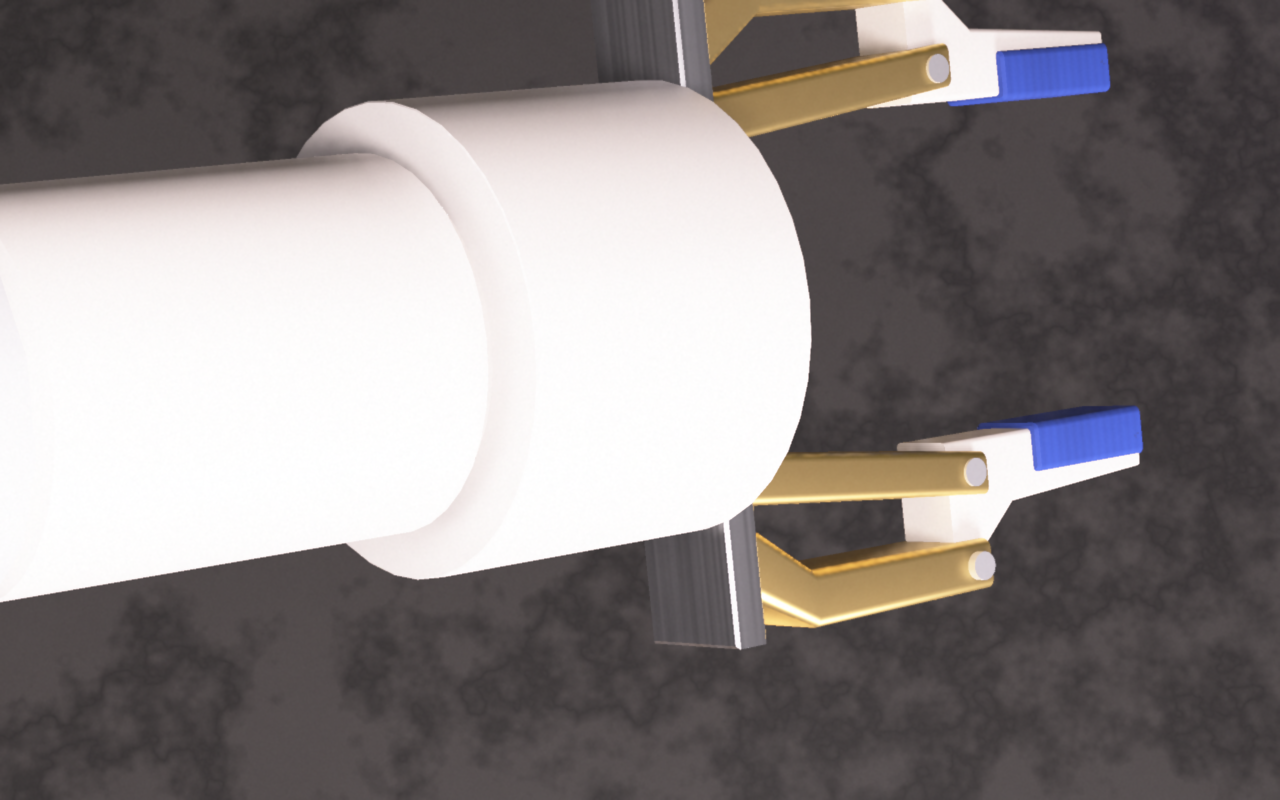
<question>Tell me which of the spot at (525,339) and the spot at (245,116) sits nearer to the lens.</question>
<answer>The spot at (525,339)</answer>
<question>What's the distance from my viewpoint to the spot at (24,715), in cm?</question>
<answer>158 centimetres</answer>
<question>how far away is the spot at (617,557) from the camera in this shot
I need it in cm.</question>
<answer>160 centimetres</answer>
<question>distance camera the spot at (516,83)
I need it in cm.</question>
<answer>166 centimetres</answer>
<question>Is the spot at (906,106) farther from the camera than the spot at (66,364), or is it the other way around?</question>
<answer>The spot at (906,106)</answer>
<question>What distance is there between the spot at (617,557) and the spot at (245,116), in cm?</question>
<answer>28 centimetres</answer>
